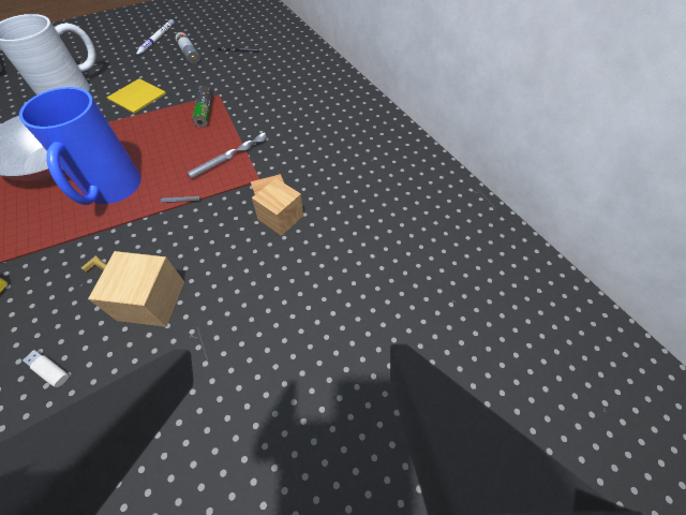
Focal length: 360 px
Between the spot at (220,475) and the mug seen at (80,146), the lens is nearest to the spot at (220,475).
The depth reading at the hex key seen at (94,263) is 0.39 m.
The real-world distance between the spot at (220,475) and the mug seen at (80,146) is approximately 0.35 m.
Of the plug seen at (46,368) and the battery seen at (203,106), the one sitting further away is the battery.
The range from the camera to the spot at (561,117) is 0.39 m.
